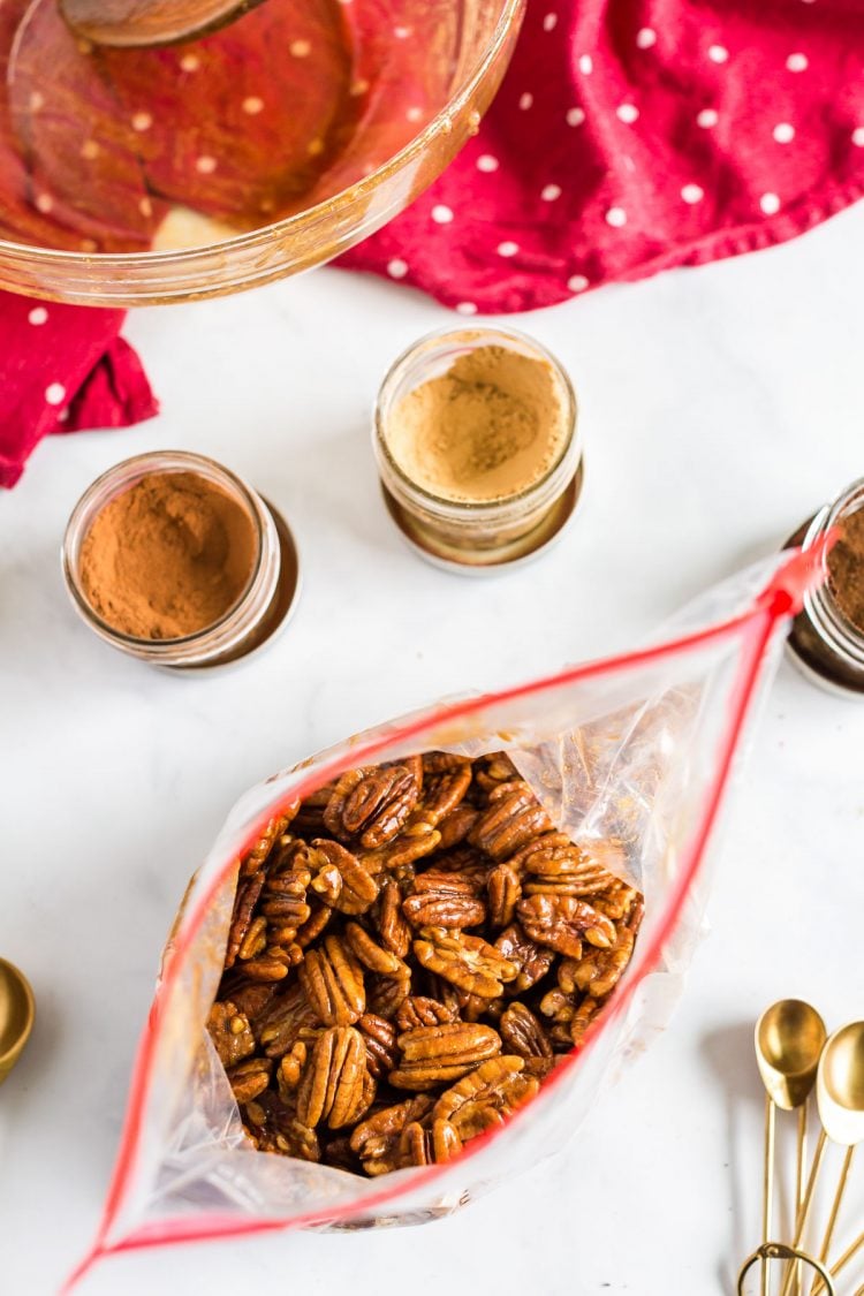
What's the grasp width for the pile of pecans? Roughly 10.8 cm
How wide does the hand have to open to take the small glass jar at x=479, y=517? Roughly 5.6 cm
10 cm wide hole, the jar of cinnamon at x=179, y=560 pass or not Yes
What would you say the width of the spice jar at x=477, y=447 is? Roughly 5.6 cm
